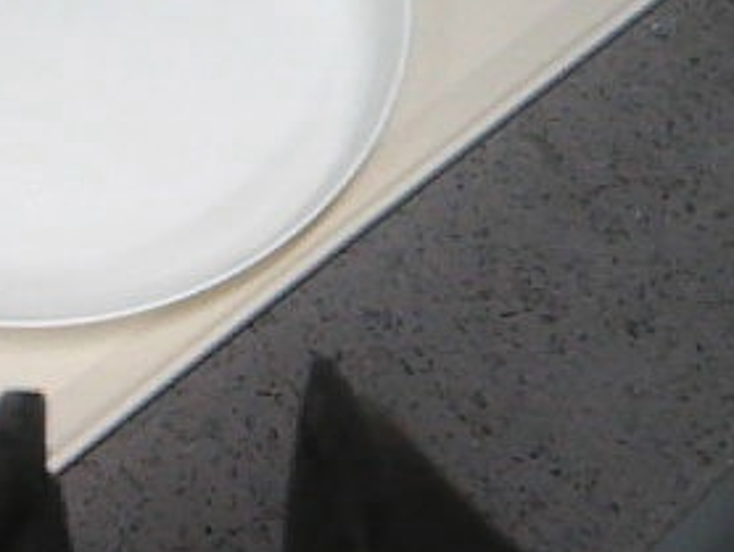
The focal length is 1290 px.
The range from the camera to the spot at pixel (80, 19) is 34.2 cm.
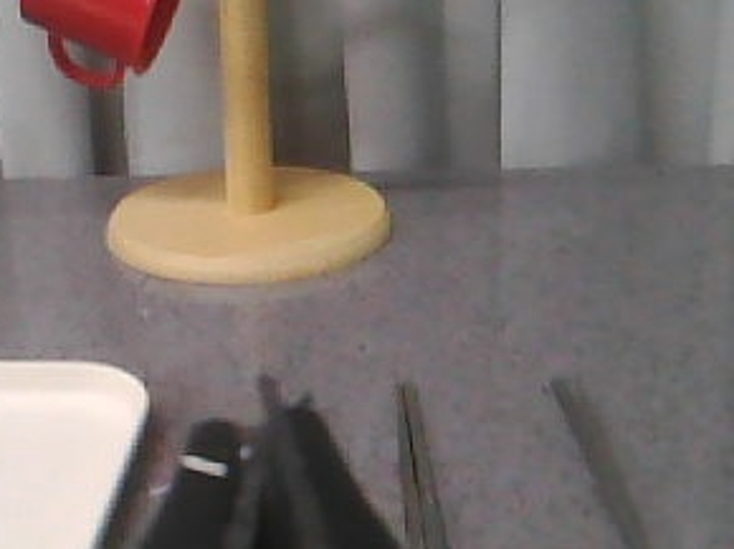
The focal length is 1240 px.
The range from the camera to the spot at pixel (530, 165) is 74.0 cm.
